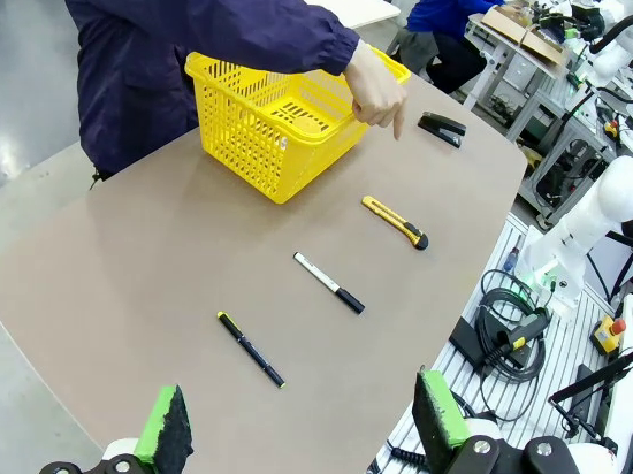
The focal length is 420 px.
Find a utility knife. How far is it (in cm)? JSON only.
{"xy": [395, 221], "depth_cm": 73.1}
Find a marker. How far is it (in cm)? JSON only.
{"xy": [328, 283], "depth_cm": 63.3}
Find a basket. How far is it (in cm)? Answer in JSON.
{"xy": [274, 129], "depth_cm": 54.6}
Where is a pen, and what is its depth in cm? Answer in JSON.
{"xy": [250, 349], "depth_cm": 54.9}
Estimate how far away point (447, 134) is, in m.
0.920
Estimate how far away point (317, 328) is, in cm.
59.4
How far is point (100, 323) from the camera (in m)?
0.531
